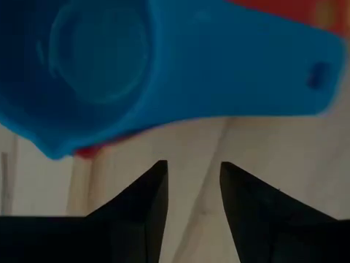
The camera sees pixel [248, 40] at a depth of 0.078 m.
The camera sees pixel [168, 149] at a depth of 0.160 m.
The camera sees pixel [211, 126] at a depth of 0.152 m.
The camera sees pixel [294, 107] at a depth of 0.088 m.
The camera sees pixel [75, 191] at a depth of 0.179 m.
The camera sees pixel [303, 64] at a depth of 0.083 m.
